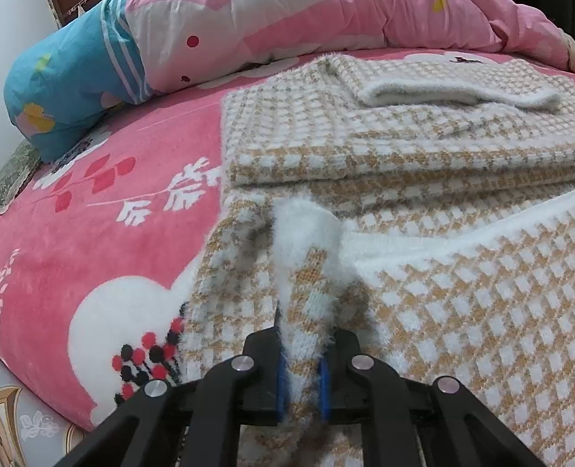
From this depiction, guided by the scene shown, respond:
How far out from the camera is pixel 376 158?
5.72 inches

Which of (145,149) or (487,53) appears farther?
(487,53)

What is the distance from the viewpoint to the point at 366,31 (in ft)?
1.29

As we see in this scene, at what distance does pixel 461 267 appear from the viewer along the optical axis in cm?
10.9

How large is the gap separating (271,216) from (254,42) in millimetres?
400

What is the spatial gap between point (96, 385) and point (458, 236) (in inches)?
9.09

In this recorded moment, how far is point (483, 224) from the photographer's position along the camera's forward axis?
12.9 centimetres

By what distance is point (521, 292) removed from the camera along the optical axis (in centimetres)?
9.0

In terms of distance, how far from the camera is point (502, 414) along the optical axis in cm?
7.2

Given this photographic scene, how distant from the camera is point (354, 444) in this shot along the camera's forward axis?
87mm

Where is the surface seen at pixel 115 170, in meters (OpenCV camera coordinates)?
(-0.217, -0.081, 0.297)

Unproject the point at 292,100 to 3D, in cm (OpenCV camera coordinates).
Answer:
(0.3, -10.9, 21.0)

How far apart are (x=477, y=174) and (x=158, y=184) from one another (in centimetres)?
25.5

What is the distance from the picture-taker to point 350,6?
346 millimetres

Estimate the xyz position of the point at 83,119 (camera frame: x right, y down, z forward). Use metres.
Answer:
(-0.467, -0.264, 0.473)

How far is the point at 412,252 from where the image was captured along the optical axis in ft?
0.40

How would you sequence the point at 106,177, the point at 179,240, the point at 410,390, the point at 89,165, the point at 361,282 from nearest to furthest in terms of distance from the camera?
the point at 410,390 < the point at 361,282 < the point at 179,240 < the point at 106,177 < the point at 89,165

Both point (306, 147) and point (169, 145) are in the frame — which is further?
point (169, 145)

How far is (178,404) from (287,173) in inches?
4.91

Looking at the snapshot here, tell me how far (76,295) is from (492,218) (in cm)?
29.2

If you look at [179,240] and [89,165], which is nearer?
[179,240]

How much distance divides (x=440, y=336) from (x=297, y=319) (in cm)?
6.0

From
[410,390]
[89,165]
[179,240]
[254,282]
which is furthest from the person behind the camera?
[89,165]
